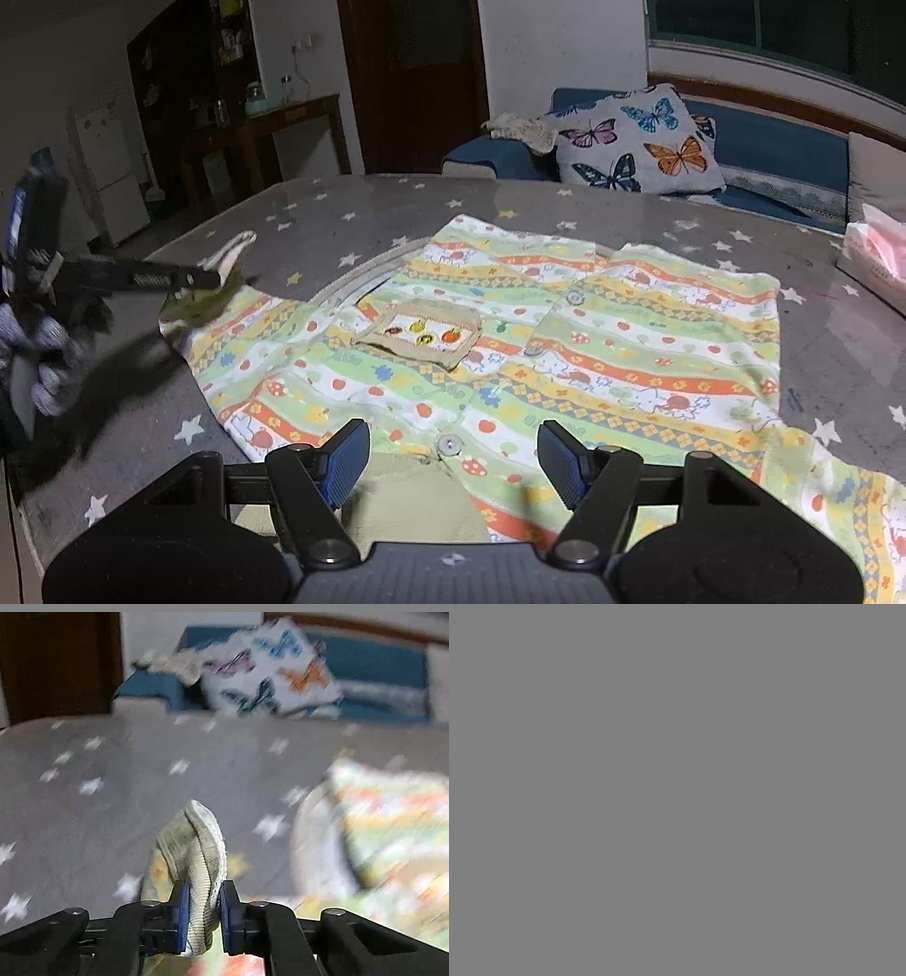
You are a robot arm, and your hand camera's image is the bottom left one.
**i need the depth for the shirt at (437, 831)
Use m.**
About 0.298 m.

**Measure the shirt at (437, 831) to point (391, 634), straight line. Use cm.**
About 220.5 cm.

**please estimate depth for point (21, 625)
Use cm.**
About 180.5 cm.

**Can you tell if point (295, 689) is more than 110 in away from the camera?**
No.

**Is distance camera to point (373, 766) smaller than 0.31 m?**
No.

